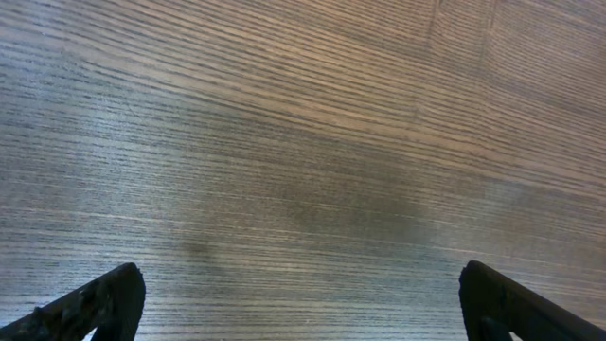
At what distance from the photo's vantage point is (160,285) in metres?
0.138

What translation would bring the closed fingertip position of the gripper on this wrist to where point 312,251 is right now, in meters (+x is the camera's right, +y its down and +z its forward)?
(0.005, 0.006, 0.060)

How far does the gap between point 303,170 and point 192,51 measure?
0.245 ft

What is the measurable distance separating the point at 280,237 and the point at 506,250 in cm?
14.0

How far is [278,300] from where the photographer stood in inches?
5.95

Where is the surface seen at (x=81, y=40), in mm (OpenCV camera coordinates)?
(-93, -55, 127)

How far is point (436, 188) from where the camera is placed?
172 mm

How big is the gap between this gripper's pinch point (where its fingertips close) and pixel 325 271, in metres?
0.065

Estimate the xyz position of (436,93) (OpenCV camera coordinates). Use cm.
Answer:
(7.3, -4.4, 17.0)

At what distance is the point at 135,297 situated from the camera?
0.296 ft

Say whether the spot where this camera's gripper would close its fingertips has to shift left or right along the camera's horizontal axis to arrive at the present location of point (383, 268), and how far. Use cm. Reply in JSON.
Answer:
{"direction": "right", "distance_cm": 4.4}

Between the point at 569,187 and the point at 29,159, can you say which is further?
the point at 569,187

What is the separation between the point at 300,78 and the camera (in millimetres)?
150

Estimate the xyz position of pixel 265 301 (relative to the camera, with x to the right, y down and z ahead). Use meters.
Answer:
(-0.019, 0.063, 0.150)

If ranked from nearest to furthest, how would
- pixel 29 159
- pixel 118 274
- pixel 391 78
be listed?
pixel 118 274 < pixel 29 159 < pixel 391 78

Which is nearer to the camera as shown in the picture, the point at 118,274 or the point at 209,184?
the point at 118,274

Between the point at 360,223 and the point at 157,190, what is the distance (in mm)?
99

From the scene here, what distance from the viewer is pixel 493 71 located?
179 mm

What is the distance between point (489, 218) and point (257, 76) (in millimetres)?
155

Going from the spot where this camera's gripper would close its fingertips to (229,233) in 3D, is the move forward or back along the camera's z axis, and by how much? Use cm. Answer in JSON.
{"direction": "forward", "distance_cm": 4.9}

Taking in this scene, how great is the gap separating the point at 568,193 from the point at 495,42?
10.9cm

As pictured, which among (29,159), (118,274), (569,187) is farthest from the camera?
(569,187)

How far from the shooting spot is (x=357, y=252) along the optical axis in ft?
0.528

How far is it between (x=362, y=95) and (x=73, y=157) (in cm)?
13.5

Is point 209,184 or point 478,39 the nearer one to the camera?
point 209,184

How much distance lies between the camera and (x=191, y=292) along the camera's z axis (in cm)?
14.1

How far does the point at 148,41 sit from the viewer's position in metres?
0.133
